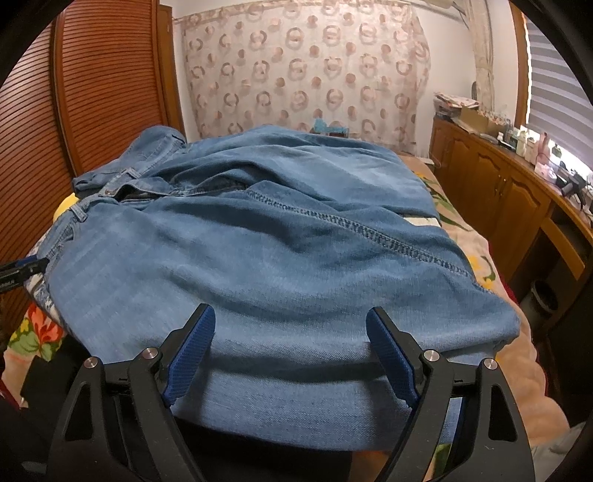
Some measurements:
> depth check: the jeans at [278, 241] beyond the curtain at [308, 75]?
No.
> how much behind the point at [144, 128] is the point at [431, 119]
64.7cm.
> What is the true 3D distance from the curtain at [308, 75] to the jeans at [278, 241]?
207.5cm.
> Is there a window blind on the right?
Yes, a striped one.
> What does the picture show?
A gripper reaches toward a pair of blue jeans spread on a bed, in a bedroom with a patterned curtain and wooden furniture.
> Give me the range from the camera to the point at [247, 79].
168.9cm.
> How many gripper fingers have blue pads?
Two gripper fingers have blue pads.
